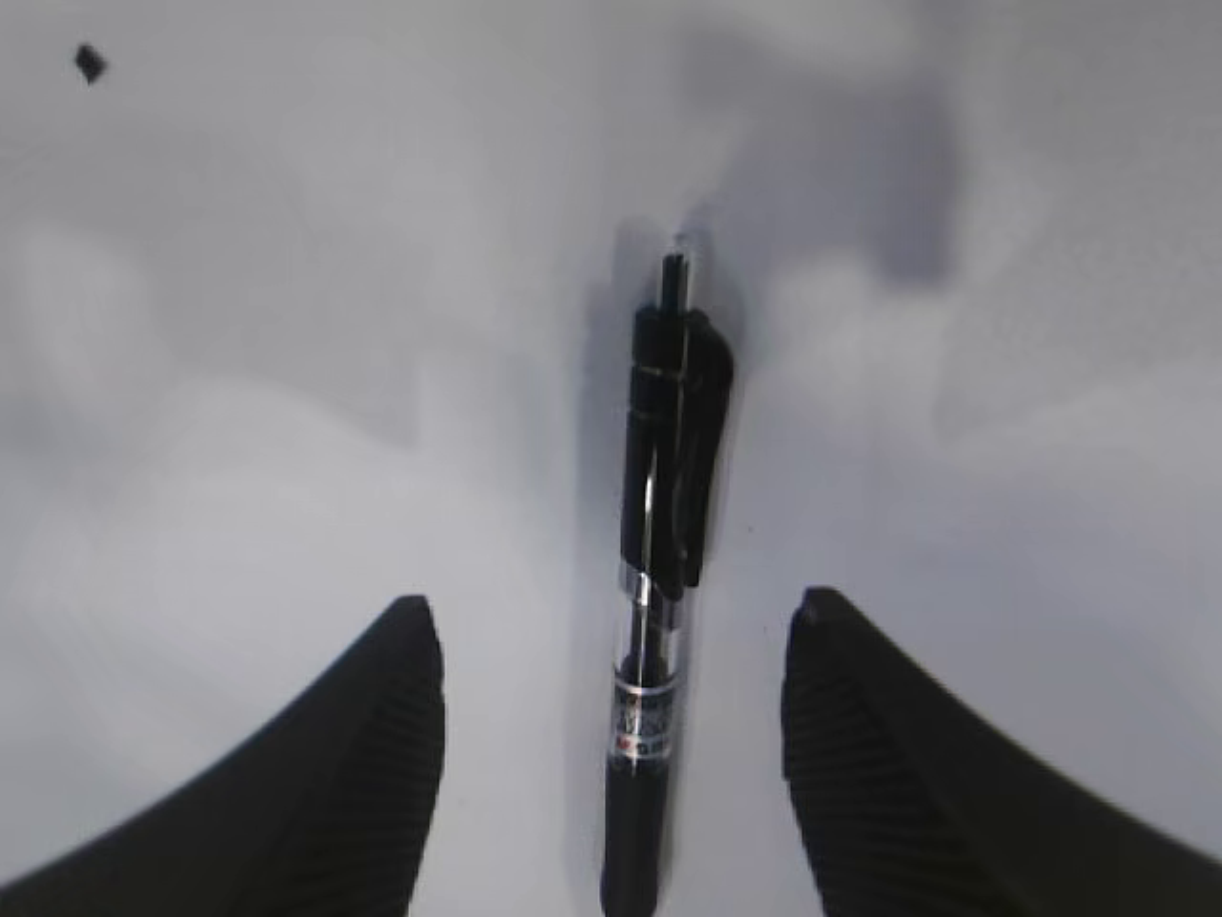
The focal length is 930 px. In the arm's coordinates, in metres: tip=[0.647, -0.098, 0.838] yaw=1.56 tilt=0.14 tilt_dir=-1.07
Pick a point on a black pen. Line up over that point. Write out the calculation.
Black pen: at (657, 575)
Spot straight below the gripper: (628, 482)
Offset right in the image: about 0.005 m
Offset up in the image: about -0.017 m
Image right, in the arm's axes = (cos(yaw), sin(yaw)) = (cos(1.56), sin(1.56)) = (0.011, 1.000)
Image up, in the arm's axes = (-sin(yaw), cos(yaw)) = (-1.000, 0.011)
Move = offset right * image right + offset up * image up = 0.005 * (0.011, 1.000) + (-0.017) * (-1.000, 0.011) = (0.017, 0.005) m
Goal = tip + move = (0.647, -0.098) + (0.017, 0.005) = (0.664, -0.093) m
Length of the move = sqrt(0.017^2 + 0.005^2) = 0.018 m
Lined up to begin with (within 0.02 m)? 0.018 < 0.02, so yes
